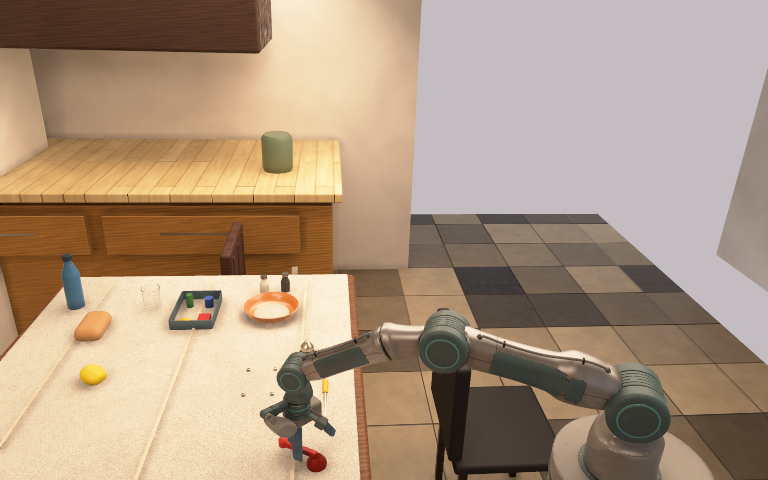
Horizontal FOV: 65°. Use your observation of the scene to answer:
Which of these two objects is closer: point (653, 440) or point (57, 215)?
point (653, 440)

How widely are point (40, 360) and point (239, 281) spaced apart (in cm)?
76.4

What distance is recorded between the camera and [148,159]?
344.8 cm

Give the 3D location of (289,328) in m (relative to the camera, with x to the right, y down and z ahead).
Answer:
(-0.335, 0.314, 2.134)

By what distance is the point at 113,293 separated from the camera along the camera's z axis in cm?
232.5

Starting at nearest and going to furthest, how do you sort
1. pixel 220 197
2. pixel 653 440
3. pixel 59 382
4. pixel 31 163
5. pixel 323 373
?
pixel 653 440 → pixel 323 373 → pixel 59 382 → pixel 220 197 → pixel 31 163

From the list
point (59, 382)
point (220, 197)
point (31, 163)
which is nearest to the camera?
point (59, 382)

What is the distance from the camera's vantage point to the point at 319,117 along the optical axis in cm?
390.1

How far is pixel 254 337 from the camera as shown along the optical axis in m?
2.075

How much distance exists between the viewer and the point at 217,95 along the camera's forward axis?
3.792m

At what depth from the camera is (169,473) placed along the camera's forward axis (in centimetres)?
150.3

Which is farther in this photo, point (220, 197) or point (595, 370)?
point (220, 197)

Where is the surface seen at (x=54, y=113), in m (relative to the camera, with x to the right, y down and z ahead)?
(-2.055, -0.789, 3.754)

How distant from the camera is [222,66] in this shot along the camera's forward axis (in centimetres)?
372.5

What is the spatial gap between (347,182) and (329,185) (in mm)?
980

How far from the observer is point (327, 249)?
3.209 metres

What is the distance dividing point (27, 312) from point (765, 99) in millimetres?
4905

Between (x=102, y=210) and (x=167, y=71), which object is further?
(x=167, y=71)

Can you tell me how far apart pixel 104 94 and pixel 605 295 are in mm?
3512

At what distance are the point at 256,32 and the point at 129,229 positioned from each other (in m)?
1.167

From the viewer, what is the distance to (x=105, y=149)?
3610 millimetres

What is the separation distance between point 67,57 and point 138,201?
135.0cm

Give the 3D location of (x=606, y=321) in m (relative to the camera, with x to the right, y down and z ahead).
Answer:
(1.404, 0.514, 3.799)
